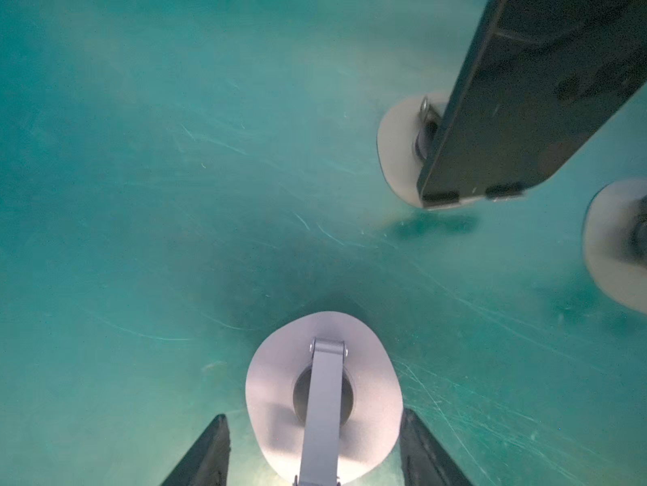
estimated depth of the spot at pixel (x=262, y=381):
14.0 cm
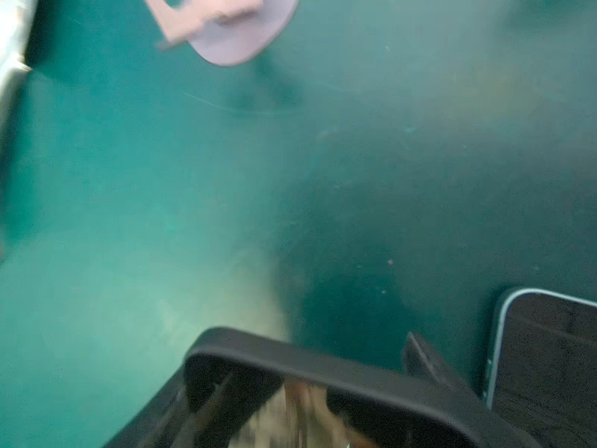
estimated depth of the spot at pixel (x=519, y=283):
10.7 cm
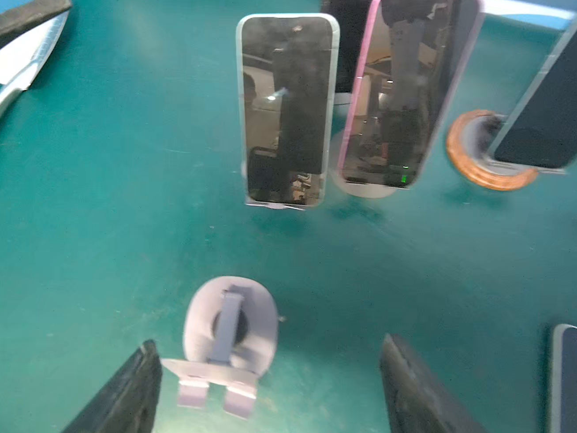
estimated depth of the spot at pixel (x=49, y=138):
33.3 cm
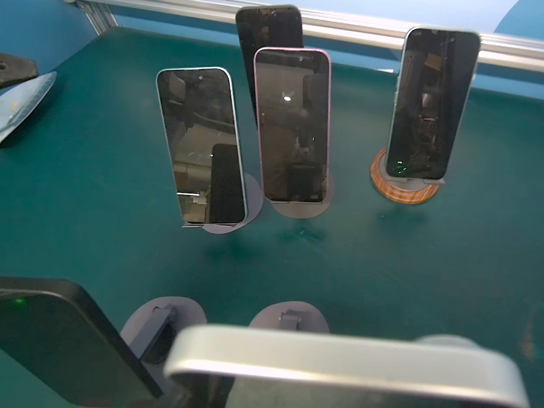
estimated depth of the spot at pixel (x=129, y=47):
64.0 cm
